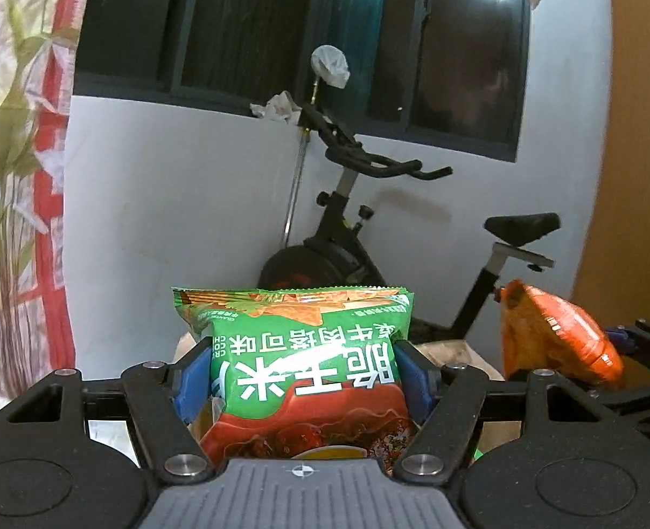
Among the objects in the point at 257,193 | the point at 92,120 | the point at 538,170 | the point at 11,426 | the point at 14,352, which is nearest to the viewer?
the point at 11,426

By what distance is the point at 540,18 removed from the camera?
3.577 feet

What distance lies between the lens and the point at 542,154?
3.904 feet

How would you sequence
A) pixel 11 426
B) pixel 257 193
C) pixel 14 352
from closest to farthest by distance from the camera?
pixel 11 426, pixel 14 352, pixel 257 193

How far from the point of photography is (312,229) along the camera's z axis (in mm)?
1709

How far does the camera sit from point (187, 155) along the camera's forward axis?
47.51 inches

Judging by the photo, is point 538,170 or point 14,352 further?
point 538,170

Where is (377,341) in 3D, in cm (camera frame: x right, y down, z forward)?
(1.8, 2.6, 13.4)

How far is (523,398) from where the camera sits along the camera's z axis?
8.9 centimetres

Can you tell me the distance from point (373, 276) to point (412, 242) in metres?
0.267

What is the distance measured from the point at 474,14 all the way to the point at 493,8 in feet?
0.287

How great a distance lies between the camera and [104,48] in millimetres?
970

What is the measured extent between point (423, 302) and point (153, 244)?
38.54 inches

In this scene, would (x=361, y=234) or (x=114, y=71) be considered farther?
(x=361, y=234)

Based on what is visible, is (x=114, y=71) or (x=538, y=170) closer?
(x=114, y=71)

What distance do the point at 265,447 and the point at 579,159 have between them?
1381 mm

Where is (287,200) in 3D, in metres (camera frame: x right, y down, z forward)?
(-0.159, -0.270, 1.688)

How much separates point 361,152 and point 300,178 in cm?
52.5

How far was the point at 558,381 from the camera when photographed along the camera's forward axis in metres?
0.087

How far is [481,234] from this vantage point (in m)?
1.342

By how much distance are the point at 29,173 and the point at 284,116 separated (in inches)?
46.52

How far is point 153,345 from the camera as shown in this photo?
4.162 feet

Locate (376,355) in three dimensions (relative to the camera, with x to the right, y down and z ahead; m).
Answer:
(0.017, 0.030, 0.131)
